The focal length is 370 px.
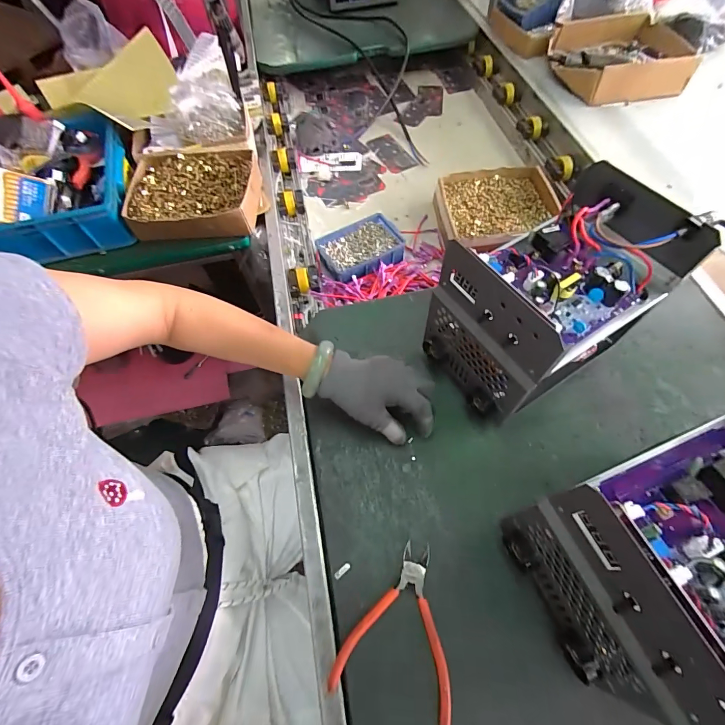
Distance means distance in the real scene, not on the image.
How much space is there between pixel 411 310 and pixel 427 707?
18.27 inches

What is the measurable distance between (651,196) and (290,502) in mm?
575

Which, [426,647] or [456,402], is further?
[456,402]

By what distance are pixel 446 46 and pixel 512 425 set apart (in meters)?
1.080

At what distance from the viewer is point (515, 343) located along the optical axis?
347mm

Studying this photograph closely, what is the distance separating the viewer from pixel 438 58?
101.4 cm

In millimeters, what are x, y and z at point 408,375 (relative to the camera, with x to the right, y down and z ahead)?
(55, 16, 444)

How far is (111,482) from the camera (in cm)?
24.3

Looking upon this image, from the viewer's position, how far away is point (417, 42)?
0.968m

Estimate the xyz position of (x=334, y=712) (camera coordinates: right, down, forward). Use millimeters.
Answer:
(-26, 323, 341)

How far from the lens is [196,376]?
0.983 meters

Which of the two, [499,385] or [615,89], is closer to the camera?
[499,385]

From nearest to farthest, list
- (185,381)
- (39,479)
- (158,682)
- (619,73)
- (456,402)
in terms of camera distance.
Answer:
(39,479), (158,682), (456,402), (619,73), (185,381)

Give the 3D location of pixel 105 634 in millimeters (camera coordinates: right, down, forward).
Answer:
(-146, 154, 209)

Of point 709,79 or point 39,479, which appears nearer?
point 39,479

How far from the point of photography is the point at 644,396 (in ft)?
1.536

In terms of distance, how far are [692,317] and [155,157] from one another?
0.928 metres

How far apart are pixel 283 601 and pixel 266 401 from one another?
793 millimetres

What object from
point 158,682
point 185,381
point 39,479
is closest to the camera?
point 39,479

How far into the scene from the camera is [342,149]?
89.8 cm

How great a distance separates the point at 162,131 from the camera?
2.497 ft

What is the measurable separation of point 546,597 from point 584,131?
88.0cm

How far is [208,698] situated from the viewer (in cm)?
38.5
